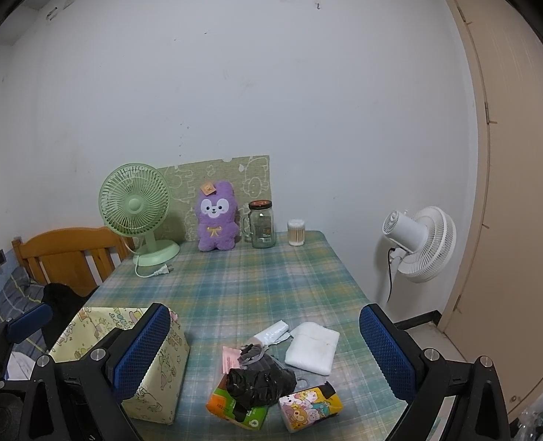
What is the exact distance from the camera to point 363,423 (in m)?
0.184

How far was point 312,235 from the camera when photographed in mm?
790

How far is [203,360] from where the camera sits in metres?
0.312

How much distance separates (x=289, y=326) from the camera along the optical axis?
0.385 m

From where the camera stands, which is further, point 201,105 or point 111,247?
point 111,247

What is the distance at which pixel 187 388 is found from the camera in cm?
25.4

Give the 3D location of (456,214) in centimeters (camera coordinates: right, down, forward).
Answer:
(94.9, -5.9, 88.1)

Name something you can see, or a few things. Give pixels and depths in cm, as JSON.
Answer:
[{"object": "plaid table", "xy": [252, 282], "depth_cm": 53.6}, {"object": "green fan", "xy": [134, 212], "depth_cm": 54.0}, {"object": "orange-green tissue pack", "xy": [219, 406], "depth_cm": 19.0}]

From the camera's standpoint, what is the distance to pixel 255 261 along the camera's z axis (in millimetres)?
630

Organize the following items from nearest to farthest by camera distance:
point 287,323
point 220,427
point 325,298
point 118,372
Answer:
1. point 118,372
2. point 220,427
3. point 287,323
4. point 325,298

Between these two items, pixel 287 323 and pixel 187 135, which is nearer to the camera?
pixel 287 323

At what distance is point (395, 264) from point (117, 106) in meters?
1.183

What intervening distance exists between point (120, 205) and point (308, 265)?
1.783 ft

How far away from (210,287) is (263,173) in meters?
0.423

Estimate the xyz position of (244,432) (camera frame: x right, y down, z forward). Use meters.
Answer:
(-0.032, 0.264, 0.190)

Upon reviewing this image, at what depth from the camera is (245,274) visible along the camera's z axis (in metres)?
0.570

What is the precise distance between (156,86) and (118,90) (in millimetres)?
168

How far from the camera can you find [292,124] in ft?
2.361
